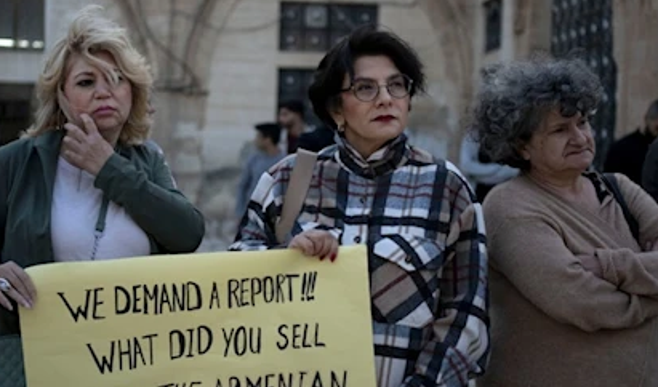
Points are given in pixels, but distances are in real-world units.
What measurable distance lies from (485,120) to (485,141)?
65 mm

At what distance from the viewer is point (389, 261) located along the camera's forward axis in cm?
268

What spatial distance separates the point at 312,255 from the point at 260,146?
6.27m

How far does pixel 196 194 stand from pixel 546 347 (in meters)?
14.1

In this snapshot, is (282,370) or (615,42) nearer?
(282,370)

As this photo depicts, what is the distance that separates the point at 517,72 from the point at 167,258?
121 cm

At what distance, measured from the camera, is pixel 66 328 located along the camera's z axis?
265 cm

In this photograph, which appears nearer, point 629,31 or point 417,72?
point 417,72

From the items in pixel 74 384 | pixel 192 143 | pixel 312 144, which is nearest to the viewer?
pixel 74 384

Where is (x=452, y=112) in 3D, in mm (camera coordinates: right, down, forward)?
(2084, -1368, 17266)

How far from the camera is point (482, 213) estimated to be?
2944 millimetres

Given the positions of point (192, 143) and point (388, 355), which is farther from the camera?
point (192, 143)

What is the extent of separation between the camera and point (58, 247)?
2.76 meters

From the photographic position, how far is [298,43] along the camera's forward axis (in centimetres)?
1702

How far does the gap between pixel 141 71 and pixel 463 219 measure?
1007 millimetres

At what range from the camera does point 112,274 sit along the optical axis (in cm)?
267

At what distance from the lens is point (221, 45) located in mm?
16785

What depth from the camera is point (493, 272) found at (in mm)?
3118

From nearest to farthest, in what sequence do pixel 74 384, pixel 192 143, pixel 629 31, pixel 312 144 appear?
1. pixel 74 384
2. pixel 312 144
3. pixel 629 31
4. pixel 192 143

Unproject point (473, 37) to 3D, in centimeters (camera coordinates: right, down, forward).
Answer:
(238, -258, 1683)

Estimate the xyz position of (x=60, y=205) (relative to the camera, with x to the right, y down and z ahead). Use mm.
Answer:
(-745, 33, 2807)

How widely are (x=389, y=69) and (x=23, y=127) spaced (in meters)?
15.5

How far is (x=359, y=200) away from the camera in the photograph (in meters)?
2.75
